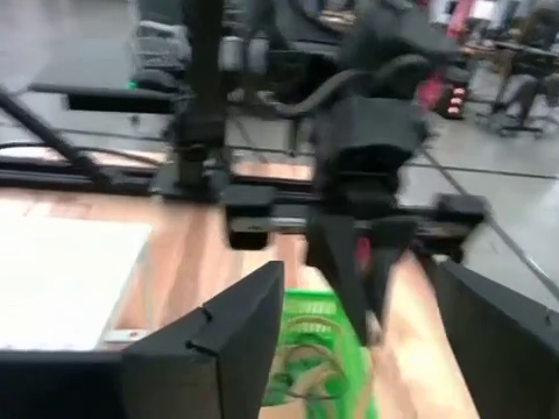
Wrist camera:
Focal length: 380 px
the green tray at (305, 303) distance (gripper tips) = 12.9 inches.
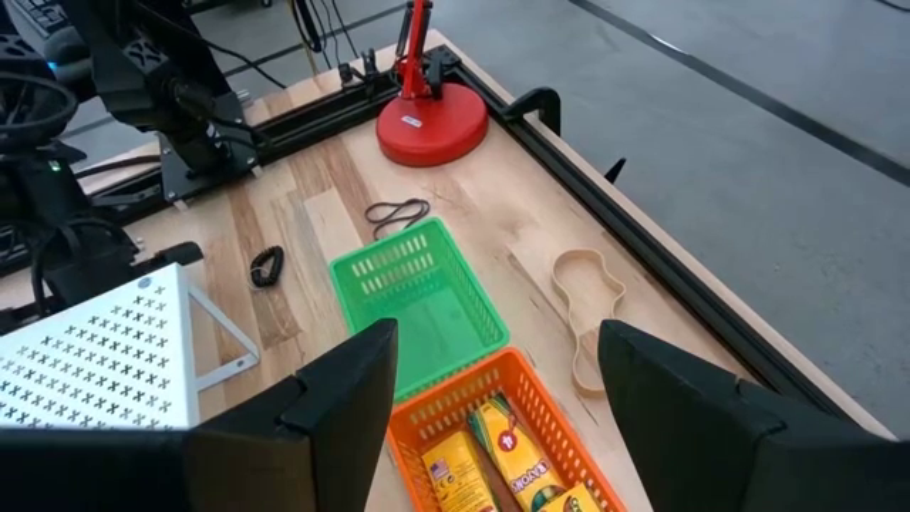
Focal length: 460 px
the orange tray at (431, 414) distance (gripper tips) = 10.4 inches.
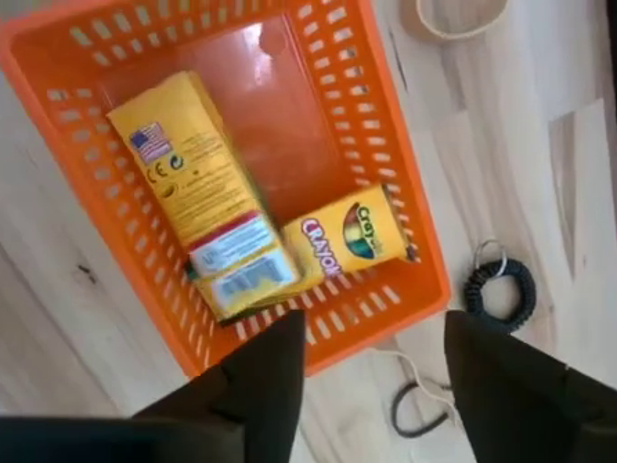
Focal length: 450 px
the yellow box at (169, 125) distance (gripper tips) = 4.8 inches.
